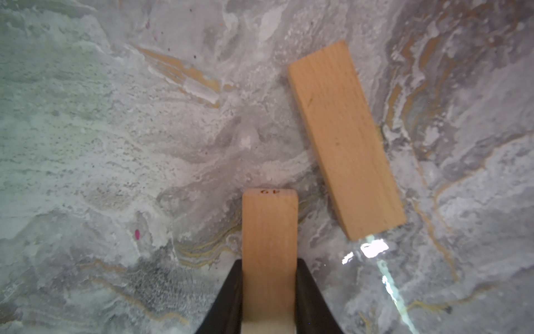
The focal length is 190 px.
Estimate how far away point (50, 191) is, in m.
0.109
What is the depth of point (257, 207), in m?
0.082
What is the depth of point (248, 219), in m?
0.083
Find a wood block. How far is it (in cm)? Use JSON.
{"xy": [269, 205], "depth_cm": 8.2}
